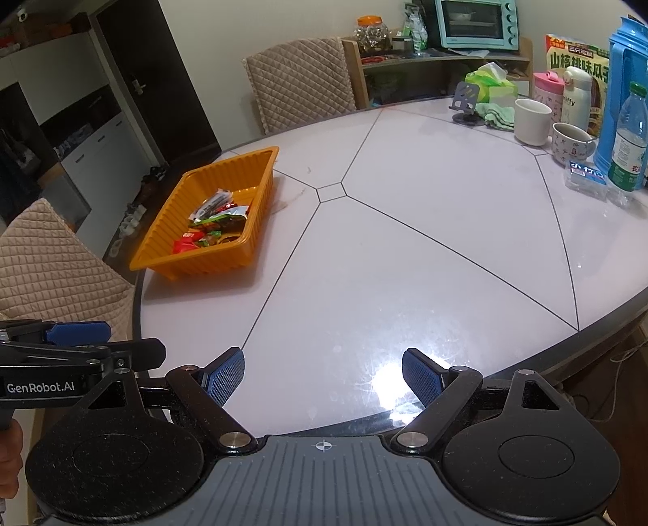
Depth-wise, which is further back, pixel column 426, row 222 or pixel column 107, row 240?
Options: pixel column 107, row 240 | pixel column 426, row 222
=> pixel column 107, row 240
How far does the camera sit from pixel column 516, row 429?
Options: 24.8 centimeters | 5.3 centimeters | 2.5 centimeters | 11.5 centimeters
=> 5.3 centimeters
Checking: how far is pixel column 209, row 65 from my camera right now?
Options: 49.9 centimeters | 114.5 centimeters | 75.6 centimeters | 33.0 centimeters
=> 114.5 centimeters
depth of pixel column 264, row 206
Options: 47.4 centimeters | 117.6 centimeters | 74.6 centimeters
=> 47.4 centimeters
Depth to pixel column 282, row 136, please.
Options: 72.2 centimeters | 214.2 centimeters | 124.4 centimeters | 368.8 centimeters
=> 72.2 centimeters
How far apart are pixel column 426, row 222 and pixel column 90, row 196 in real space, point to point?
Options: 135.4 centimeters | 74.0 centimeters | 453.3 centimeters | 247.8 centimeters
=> 247.8 centimeters
